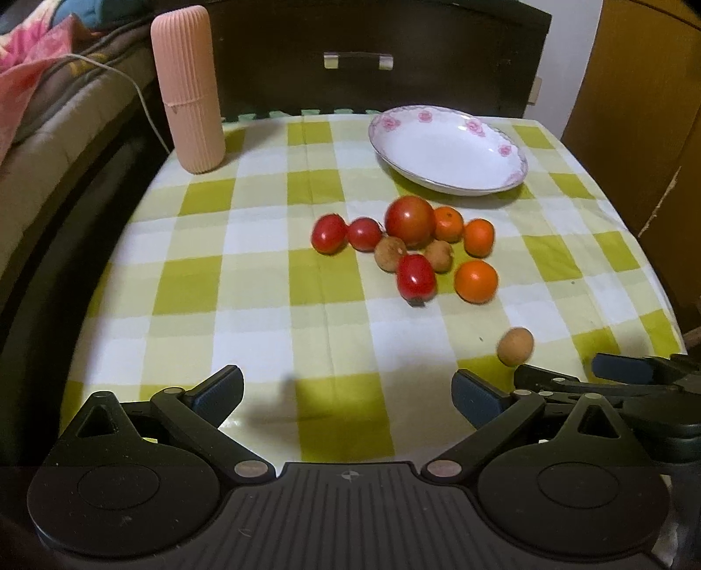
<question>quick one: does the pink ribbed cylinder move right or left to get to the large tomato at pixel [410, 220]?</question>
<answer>right</answer>
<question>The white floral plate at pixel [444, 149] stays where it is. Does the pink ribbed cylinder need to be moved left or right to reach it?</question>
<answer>right</answer>
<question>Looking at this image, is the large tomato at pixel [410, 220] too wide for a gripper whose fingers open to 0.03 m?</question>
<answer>yes</answer>
